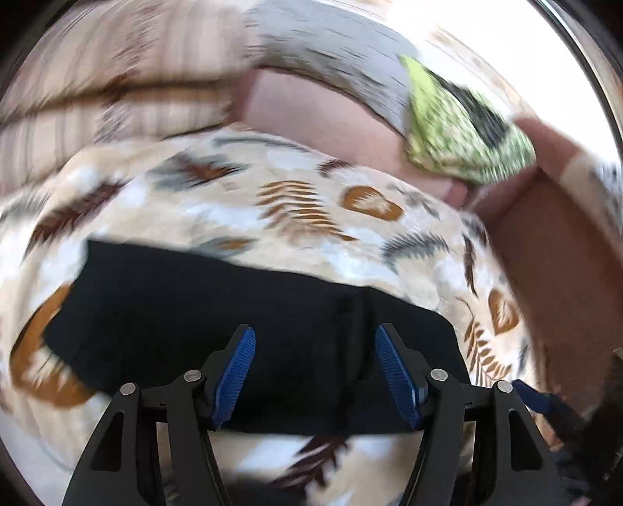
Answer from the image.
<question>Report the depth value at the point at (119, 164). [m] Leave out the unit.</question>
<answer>0.246</answer>
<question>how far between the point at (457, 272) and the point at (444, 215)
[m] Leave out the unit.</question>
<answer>0.245</answer>
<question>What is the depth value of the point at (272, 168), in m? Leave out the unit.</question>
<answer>0.408</answer>
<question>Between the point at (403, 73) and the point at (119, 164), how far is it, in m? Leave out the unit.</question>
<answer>0.672</answer>
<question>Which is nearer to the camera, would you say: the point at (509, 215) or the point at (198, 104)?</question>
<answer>point at (198, 104)</answer>
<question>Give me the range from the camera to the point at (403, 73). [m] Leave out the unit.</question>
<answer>0.461</answer>
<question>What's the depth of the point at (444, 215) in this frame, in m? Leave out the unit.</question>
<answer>0.599</answer>
